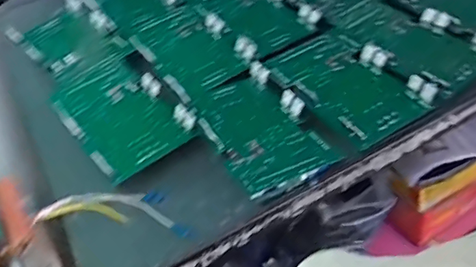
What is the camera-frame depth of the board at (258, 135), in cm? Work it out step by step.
Opposite edges: (233, 80), (298, 185)
True size across the view ≈ 16.2 cm
Size in pixels = sqrt((298 - 233)^2 + (185 - 80)^2) = 123 px
Focal length ≈ 500 px
Distance from the camera = focal length * true size / size in pixels = 500 * 16.2 / 123 = 65.9 cm
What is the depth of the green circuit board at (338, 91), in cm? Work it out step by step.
Opposite edges: (265, 63), (430, 108)
True size across the view ≈ 24.3 cm
Size in pixels = sqrt((430 - 265)^2 + (108 - 63)^2) = 171 px
Distance from the camera = focal length * true size / size in pixels = 500 * 24.3 / 171 = 71.1 cm
